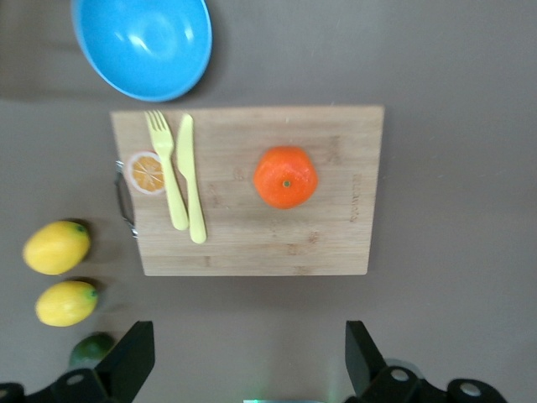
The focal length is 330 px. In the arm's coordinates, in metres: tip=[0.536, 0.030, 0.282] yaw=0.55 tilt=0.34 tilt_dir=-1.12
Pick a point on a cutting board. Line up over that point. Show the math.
Cutting board: at (321, 237)
Going straight down, the gripper lands at: (267, 180)
Gap right in the image ~ 0.071 m
Gap up in the image ~ -0.104 m
Image right, in the arm's axes = (cos(yaw), sin(yaw)) = (cos(0.55), sin(0.55)) = (0.853, 0.523)
Image up, in the arm's axes = (-sin(yaw), cos(yaw)) = (-0.523, 0.853)
Move = gap right * image right + gap up * image up = 0.071 * (0.853, 0.523) + (-0.104) * (-0.523, 0.853) = (0.115, -0.052) m
Target = tip + move = (0.536, 0.030) + (0.115, -0.052) = (0.651, -0.022) m
Distance to move = sqrt(0.115**2 + (-0.052)**2) = 0.126 m
Lined up before the move (within 0.02 m)? 0.126 >= 0.02, so no
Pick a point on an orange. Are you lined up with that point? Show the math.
Orange: at (286, 180)
Going straight down, the gripper lands at: (267, 180)
Gap right in the image ~ 0.022 m
Gap up in the image ~ 0.001 m
Image right, in the arm's axes = (cos(yaw), sin(yaw)) = (cos(0.55), sin(0.55)) = (0.853, 0.523)
Image up, in the arm's axes = (-sin(yaw), cos(yaw)) = (-0.523, 0.853)
Move = gap right * image right + gap up * image up = 0.022 * (0.853, 0.523) + 0.001 * (-0.523, 0.853) = (0.018, 0.012) m
Target = tip + move = (0.536, 0.030) + (0.018, 0.012) = (0.554, 0.042) m
Distance to move = sqrt(0.018**2 + 0.012**2) = 0.022 m
Lined up (within 0.02 m)? 0.022 >= 0.02, so no
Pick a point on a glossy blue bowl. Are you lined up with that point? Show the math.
Glossy blue bowl: at (148, 46)
Going straight down, the gripper lands at: (267, 180)
Gap right in the image ~ -0.133 m
Gap up in the image ~ 0.140 m
Image right, in the arm's axes = (cos(yaw), sin(yaw)) = (cos(0.55), sin(0.55)) = (0.853, 0.523)
Image up, in the arm's axes = (-sin(yaw), cos(yaw)) = (-0.523, 0.853)
Move = gap right * image right + gap up * image up = -0.133 * (0.853, 0.523) + 0.140 * (-0.523, 0.853) = (-0.187, 0.050) m
Target = tip + move = (0.536, 0.030) + (-0.187, 0.050) = (0.349, 0.080) m
Distance to move = sqrt((-0.187)**2 + 0.050**2) = 0.194 m
Lined up (within 0.02 m)? 0.194 >= 0.02, so no
